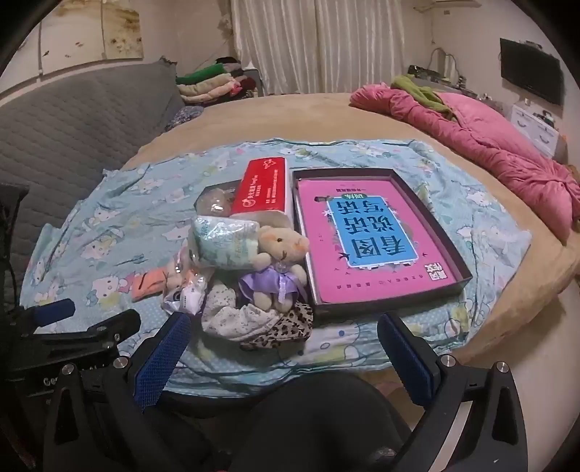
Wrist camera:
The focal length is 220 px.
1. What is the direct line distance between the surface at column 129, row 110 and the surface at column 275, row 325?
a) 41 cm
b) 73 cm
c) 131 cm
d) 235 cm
c) 131 cm
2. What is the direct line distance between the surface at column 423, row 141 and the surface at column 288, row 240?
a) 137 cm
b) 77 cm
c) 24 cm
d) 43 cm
b) 77 cm
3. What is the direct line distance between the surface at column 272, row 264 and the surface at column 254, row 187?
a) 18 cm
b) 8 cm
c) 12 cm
c) 12 cm
